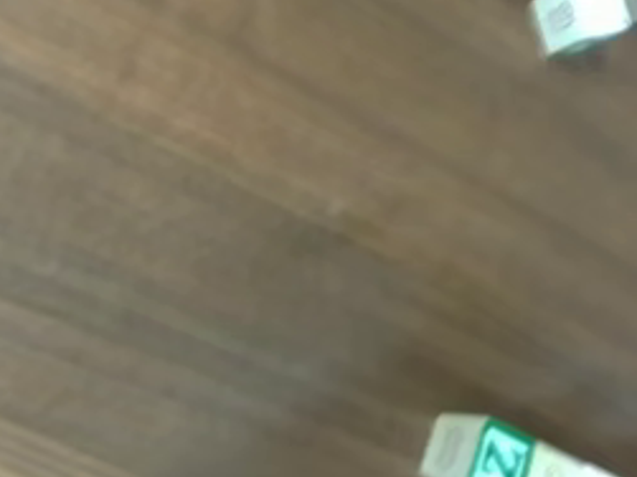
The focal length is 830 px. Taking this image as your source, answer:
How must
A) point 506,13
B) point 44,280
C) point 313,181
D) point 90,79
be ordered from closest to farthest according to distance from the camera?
1. point 44,280
2. point 90,79
3. point 313,181
4. point 506,13

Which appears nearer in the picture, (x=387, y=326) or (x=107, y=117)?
(x=107, y=117)

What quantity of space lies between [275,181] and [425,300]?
8.7 cm

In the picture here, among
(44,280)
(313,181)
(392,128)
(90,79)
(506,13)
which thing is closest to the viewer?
(44,280)

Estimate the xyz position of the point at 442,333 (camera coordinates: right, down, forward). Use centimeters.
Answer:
(5.4, 4.3, 37.4)

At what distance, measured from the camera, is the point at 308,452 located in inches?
13.08

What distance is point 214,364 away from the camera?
1.043ft

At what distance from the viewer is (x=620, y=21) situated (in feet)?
1.373

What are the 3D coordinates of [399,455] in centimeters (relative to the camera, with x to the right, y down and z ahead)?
(3.4, 9.2, 35.4)

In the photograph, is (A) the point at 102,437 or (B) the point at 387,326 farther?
(B) the point at 387,326

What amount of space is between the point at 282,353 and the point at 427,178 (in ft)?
0.360

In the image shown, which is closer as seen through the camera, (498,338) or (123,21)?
(123,21)

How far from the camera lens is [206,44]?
338mm

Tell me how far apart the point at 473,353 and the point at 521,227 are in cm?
6.9

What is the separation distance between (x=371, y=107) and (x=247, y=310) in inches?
4.38

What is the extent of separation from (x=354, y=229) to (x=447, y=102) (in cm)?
8.4

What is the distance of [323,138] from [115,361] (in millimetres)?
132

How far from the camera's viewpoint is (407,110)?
15.11 inches

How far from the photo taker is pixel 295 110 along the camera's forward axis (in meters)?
0.354

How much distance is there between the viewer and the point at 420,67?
15.43 inches

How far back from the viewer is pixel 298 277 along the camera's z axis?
34.2 cm

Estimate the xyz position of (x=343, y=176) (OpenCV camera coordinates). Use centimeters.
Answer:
(1.0, -2.7, 36.1)

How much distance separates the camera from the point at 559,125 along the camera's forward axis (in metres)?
0.430
